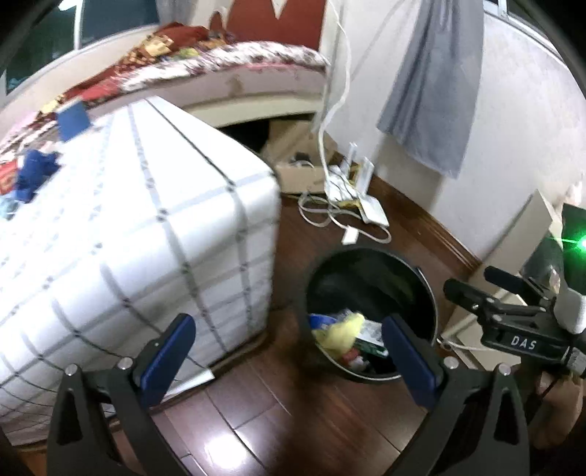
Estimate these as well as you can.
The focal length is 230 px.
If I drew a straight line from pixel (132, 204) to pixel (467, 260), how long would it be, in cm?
96.4
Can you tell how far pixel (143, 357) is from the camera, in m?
0.067
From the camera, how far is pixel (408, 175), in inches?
29.5
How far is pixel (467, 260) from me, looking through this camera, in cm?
65.3
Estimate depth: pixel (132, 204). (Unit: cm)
12.0
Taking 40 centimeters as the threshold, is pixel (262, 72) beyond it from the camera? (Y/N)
Y.
